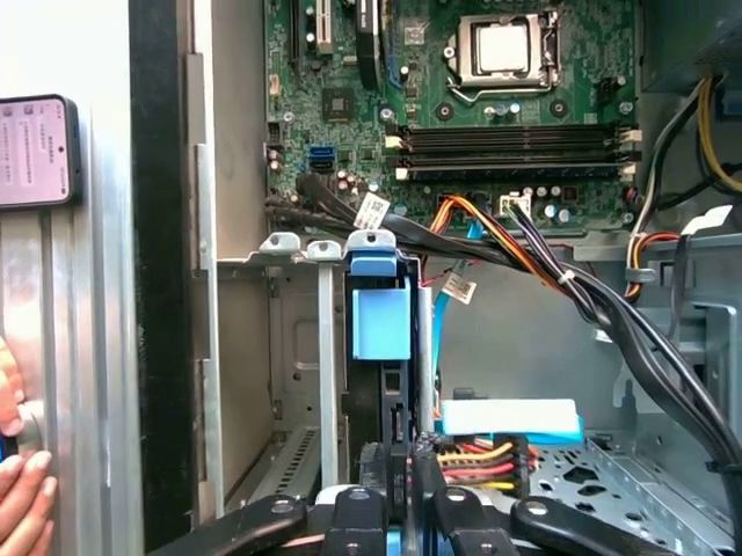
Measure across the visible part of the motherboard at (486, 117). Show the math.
Physical size ≈ 24.4 cm
Endpoints: (268, 117), (635, 117)
Size in pixels = 635 − 268 = 367 px
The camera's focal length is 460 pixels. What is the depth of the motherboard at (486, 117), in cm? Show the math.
Depth = focal length × physical size / size in pixels = 460 × 24.4 / 367 = 30.6 cm
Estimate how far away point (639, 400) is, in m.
0.26
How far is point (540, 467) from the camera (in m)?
0.29
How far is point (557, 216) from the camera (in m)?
0.30
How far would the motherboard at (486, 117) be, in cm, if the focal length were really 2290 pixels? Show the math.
Depth = focal length × physical size / size in pixels = 2290 × 24.4 / 367 = 152.3 cm
